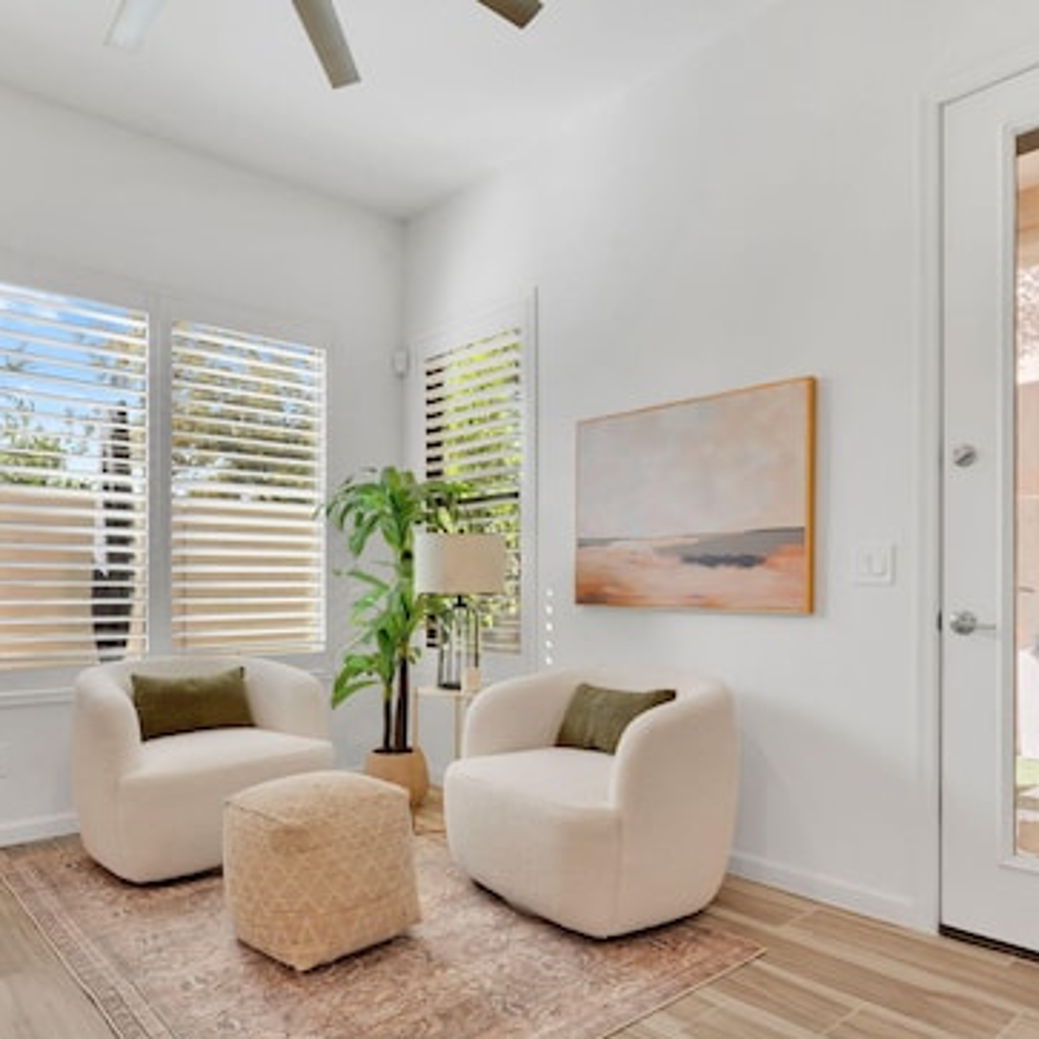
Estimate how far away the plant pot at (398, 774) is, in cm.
395.9
